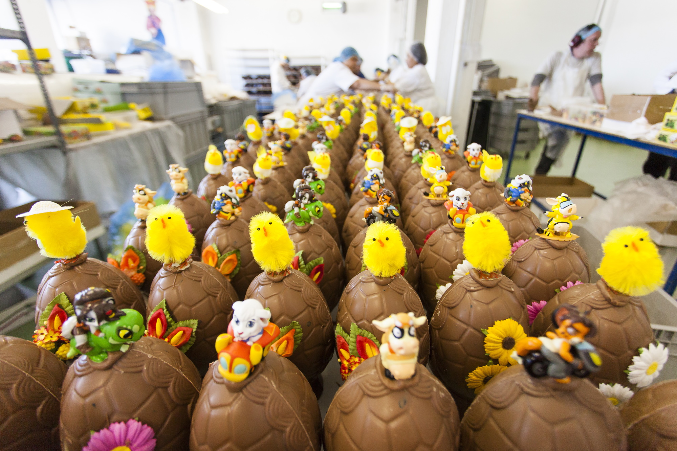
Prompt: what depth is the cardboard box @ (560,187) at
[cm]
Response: 246.6cm

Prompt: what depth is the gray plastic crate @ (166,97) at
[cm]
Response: 288.1cm

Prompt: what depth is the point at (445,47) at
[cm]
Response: 292.9cm

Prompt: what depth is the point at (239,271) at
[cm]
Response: 122.3cm

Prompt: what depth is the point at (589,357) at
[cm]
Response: 66.7cm

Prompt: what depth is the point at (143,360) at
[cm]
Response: 81.5cm

